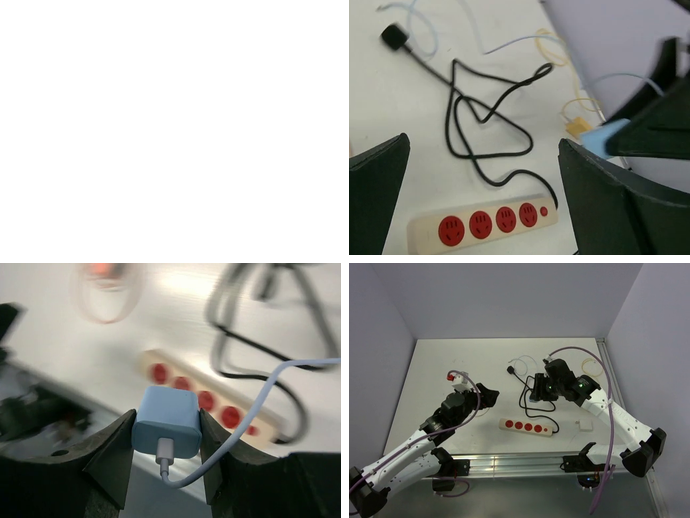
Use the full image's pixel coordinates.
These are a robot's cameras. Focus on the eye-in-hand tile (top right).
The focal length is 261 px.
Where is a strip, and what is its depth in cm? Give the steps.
Position in the image: (482, 225)
Opposite edges: (476, 206), (485, 242)
Size in the image = sqrt((485 - 476)^2 + (242 - 206)^2) = 37 px
Real size: about 4.9 cm
Distance from the camera = focal length * real size / size in the image = 261 * 4.9 / 37 = 34.6 cm
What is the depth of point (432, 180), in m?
0.382
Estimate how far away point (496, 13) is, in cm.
67.1
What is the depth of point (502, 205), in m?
0.398
